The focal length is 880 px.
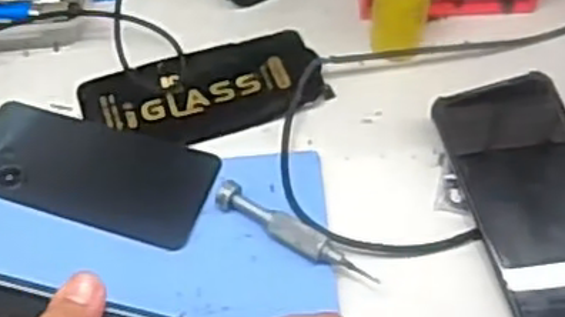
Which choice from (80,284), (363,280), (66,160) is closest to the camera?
(80,284)

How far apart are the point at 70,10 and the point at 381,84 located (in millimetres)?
219

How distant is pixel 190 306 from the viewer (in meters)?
0.501

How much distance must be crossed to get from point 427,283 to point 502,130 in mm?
105

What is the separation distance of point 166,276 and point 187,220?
0.038 metres

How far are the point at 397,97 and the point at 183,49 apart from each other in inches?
5.93

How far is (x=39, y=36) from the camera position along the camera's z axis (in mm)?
612

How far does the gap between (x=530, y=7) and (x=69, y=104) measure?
326 millimetres

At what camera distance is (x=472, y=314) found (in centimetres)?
50.3

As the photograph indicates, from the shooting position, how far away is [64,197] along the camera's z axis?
1.782 ft

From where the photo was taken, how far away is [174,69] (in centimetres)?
60.2

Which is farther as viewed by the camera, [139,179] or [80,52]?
[80,52]

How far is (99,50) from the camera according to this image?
0.615 metres

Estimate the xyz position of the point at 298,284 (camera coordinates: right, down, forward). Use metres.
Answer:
(0.009, 0.073, 0.509)

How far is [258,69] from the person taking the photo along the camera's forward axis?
60.6 centimetres

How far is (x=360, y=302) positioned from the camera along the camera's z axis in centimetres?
50.1

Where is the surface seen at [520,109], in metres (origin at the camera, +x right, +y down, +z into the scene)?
(0.144, -0.030, 0.544)

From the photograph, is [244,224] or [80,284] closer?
[80,284]

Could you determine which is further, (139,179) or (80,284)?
(139,179)

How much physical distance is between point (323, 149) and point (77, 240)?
0.165 metres

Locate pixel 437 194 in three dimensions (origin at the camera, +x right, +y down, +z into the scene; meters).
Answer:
(0.095, 0.022, 0.545)

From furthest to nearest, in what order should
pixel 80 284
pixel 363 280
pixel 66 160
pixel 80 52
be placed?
1. pixel 80 52
2. pixel 66 160
3. pixel 363 280
4. pixel 80 284

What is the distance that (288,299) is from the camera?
1.653 ft
